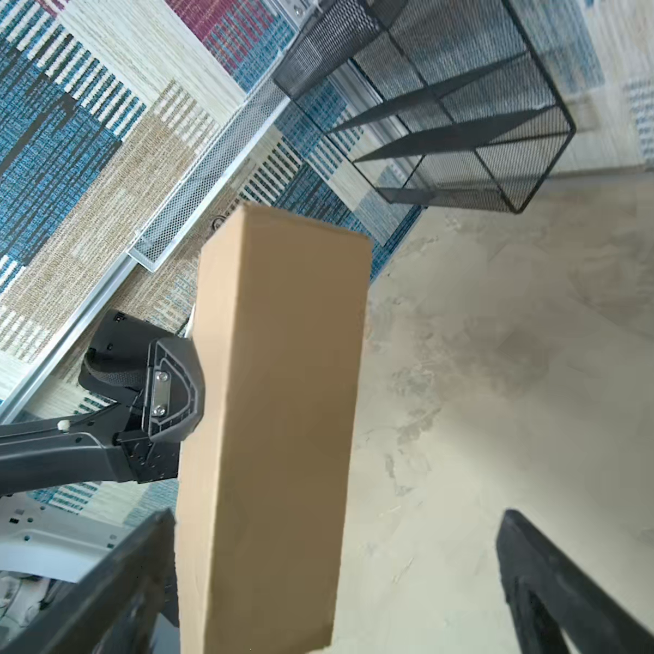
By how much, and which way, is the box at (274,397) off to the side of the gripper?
Left 1.9 centimetres.
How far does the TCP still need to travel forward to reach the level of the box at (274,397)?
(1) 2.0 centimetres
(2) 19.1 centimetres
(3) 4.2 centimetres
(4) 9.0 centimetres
3
